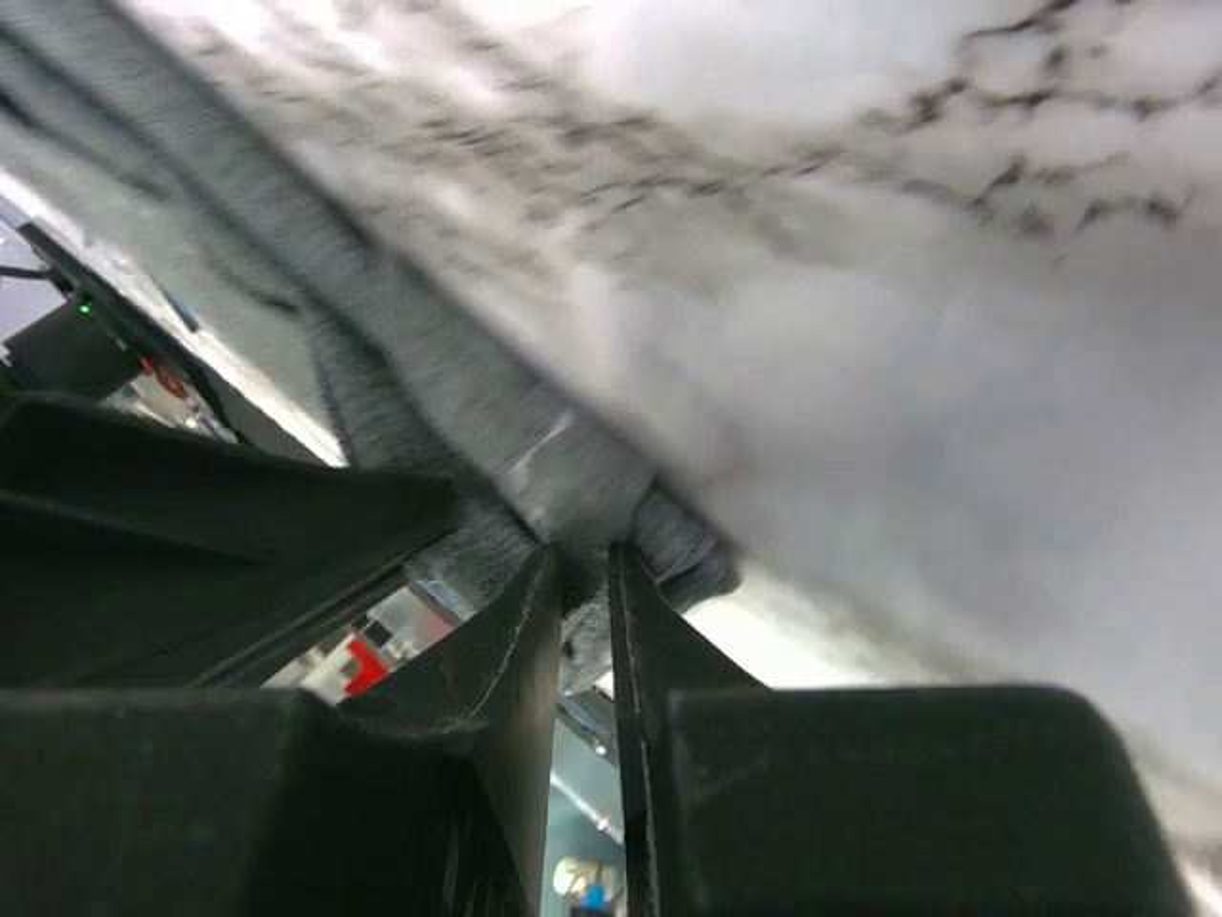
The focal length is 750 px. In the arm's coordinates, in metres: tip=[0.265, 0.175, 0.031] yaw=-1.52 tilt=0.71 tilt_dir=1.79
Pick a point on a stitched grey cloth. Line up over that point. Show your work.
Stitched grey cloth: at (125, 142)
Going straight down, the gripper lands at: (585, 561)
Error right in the image ≈ -0.127 m
Error up in the image ≈ 0.041 m
Image right, in the arm's axes = (cos(yaw), sin(yaw)) = (cos(-1.52), sin(-1.52)) = (0.051, -0.999)
Image up, in the arm's axes = (-sin(yaw), cos(yaw)) = (0.999, 0.051)
Move = error right × image right + error up × image up = -0.127 × (0.051, -0.999) + 0.041 × (0.999, 0.051) = (0.034, 0.129) m
Target = tip + move = (0.265, 0.175) + (0.034, 0.129) = (0.299, 0.304) m
Distance to move = √(0.034² + 0.129²) = 0.133 m
Lined up before the move (within 0.02 m)? 0.133 ≥ 0.02, so no
